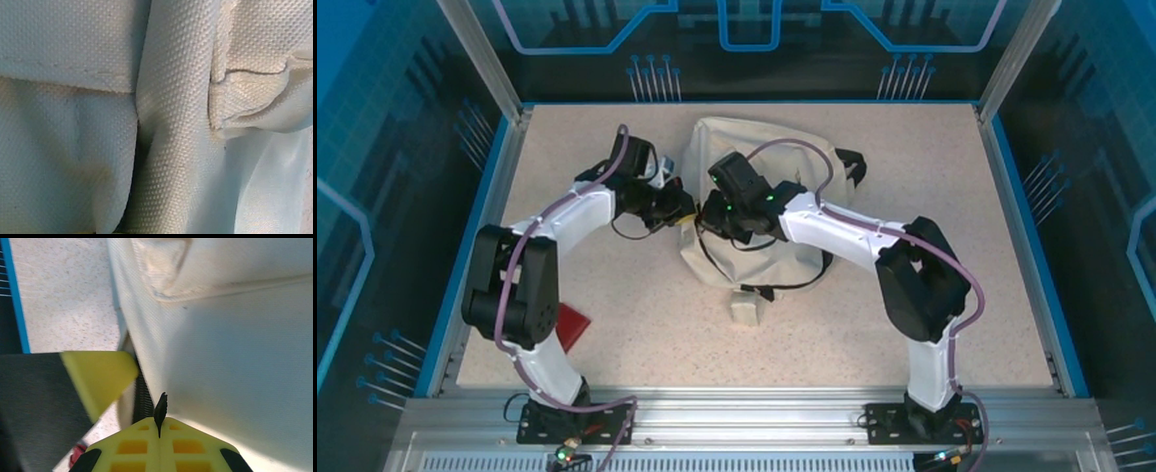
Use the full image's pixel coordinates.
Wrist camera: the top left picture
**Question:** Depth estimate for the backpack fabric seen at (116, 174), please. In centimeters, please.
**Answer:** It's 8.4 centimeters away.

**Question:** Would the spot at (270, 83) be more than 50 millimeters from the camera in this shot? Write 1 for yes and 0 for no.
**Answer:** 1

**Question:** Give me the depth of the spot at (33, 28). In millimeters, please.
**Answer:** About 81 millimeters from the camera.

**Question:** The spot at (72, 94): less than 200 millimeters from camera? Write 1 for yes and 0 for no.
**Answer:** 1

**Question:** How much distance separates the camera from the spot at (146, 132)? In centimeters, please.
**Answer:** 9.0 centimeters from the camera.

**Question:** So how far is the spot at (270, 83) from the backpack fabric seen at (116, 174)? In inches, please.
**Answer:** My estimate is 1.8 inches.

